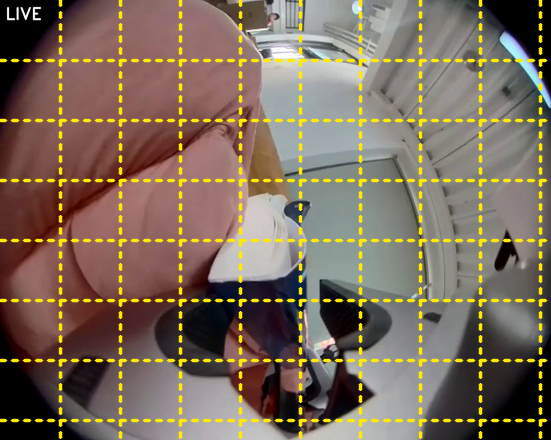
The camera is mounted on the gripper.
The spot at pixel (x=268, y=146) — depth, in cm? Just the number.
96.0
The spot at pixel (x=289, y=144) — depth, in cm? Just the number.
105.1
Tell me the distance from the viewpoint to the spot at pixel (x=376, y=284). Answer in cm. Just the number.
105.7
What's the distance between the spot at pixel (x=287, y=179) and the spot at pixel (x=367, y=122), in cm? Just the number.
131.0
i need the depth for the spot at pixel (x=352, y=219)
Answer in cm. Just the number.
116.5
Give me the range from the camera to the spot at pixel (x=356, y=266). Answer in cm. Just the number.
108.3
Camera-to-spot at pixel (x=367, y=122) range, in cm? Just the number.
119.4
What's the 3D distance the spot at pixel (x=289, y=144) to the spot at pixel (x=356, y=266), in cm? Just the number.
128.8
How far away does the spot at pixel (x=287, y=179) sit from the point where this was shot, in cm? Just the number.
120.3
